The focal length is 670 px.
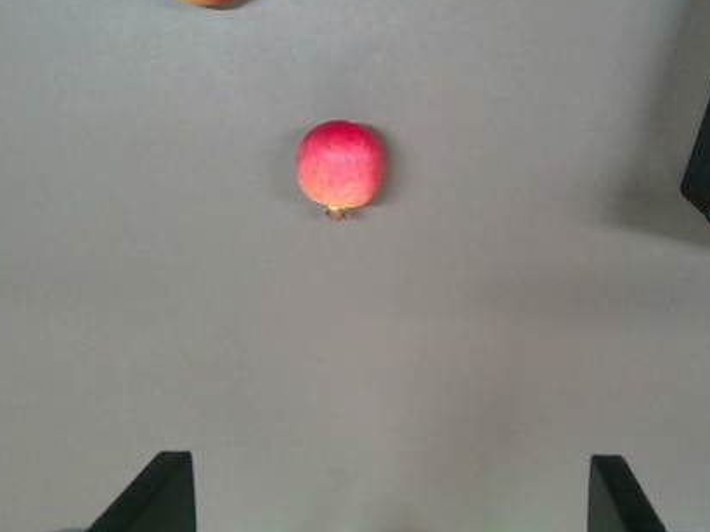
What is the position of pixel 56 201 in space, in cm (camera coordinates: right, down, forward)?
(-28.8, -6.3, 68.7)

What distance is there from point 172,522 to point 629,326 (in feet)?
1.898

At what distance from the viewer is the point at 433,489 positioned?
2.350 feet

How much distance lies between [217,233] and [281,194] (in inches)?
2.97

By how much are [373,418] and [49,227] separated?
1.226 feet

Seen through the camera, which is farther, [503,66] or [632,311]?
[632,311]

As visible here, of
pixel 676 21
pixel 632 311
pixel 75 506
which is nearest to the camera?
pixel 676 21

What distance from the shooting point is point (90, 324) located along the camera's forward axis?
2.359 ft

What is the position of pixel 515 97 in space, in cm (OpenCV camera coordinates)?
(14.6, -15.3, 59.5)

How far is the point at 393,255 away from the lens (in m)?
0.652

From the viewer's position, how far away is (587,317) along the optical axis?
0.641m

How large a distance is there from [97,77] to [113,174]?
0.091 metres

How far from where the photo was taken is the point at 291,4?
60.1cm

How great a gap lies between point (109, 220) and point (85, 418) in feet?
0.721

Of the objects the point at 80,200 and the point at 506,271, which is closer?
the point at 506,271

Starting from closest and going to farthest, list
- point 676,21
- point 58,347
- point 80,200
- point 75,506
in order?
point 676,21 → point 80,200 → point 58,347 → point 75,506

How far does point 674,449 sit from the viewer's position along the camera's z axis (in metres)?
0.665

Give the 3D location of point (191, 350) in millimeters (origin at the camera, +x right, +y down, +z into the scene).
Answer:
(-164, 86, 711)

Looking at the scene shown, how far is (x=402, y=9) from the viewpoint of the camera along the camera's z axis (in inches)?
23.14

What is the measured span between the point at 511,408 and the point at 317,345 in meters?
0.207

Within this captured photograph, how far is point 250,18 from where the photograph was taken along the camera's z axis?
0.610 meters

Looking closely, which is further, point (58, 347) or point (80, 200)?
point (58, 347)

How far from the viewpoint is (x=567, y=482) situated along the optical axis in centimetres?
69.2
